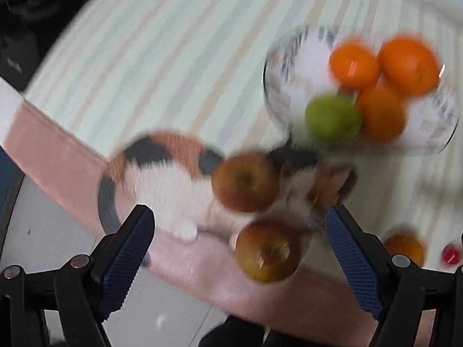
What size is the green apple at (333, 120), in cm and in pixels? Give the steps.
True size: about 4.4 cm
Edges: (333, 94), (333, 141)
Size in pixels = 141 - 94 = 47 px
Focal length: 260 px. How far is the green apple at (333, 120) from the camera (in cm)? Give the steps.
Distance from the camera = focal length * true size / size in pixels = 260 * 4.4 / 47 = 24.3 cm
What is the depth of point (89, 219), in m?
0.270
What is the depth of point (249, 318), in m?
0.233
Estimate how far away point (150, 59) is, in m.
0.329
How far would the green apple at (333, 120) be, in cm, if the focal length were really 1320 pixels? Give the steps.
Distance from the camera = focal length * true size / size in pixels = 1320 * 4.4 / 47 = 123.6 cm
